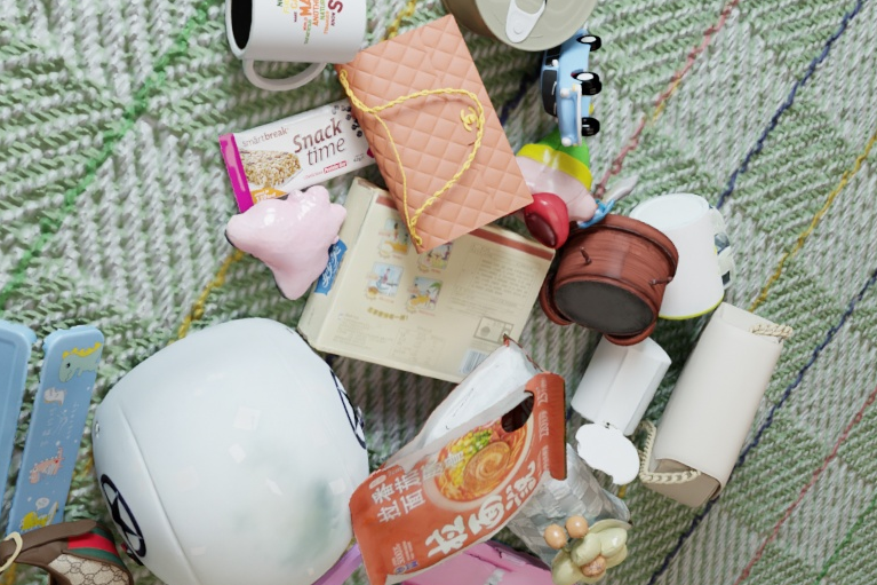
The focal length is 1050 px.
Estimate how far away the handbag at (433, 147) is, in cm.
88.5
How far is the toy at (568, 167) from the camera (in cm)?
97.3
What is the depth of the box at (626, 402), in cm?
108.1
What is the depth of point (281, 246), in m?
0.87
